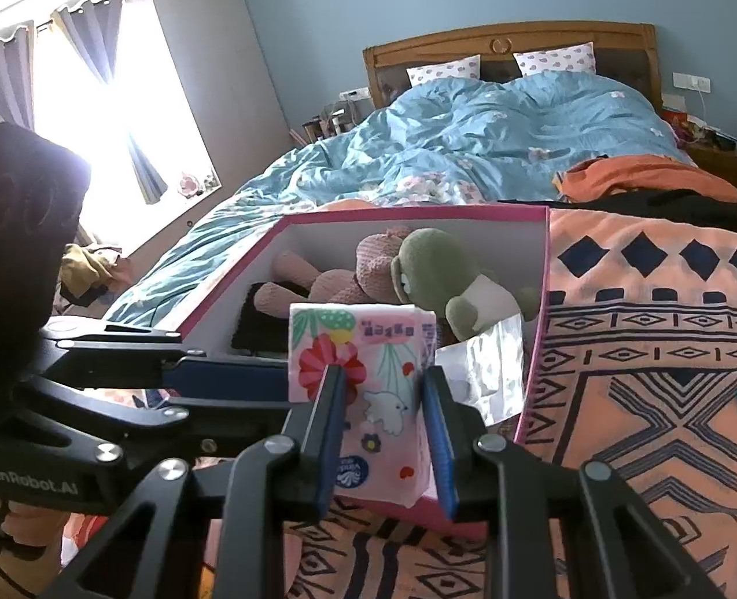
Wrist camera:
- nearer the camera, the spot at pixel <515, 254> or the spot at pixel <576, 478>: The spot at pixel <576, 478>.
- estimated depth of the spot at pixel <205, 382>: 0.137 m.
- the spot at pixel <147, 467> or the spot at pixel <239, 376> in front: The spot at pixel <147, 467>.
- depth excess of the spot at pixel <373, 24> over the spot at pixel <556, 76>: 0.612 m.
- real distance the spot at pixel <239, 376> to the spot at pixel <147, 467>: 0.068 m.
